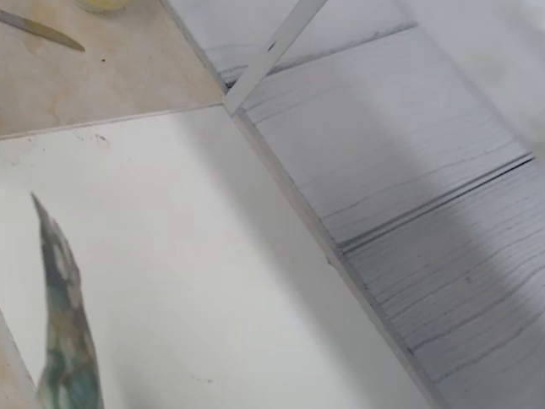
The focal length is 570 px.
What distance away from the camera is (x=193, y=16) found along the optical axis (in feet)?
2.378

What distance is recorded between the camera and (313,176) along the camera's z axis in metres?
0.674

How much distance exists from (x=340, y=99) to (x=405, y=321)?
0.718ft

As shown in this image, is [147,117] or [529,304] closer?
[147,117]

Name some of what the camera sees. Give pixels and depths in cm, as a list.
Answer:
- green floral tea bag (68, 389): 8.9 cm

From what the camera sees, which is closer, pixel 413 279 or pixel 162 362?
pixel 162 362

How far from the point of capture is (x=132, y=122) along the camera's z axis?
30.0 centimetres

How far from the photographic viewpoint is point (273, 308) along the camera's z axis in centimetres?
28.6

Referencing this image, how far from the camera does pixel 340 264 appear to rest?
0.650 meters

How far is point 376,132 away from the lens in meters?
0.633

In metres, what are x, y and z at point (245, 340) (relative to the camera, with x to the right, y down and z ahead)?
(-0.014, 0.057, 0.262)

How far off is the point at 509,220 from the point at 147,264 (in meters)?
0.413

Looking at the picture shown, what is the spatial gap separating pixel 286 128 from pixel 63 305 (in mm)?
596

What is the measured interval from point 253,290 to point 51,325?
19.5cm

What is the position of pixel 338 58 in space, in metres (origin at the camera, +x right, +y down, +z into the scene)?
(0.056, -0.136, 0.642)

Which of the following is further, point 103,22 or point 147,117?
point 103,22

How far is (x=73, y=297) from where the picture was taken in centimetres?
9.9

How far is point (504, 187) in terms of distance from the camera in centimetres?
58.3
